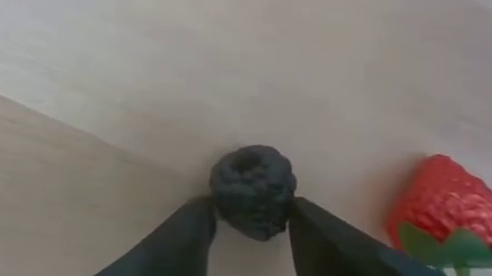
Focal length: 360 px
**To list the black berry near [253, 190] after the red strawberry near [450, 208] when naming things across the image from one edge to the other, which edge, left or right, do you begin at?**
right

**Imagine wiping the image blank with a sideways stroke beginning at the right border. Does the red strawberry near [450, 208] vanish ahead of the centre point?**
yes

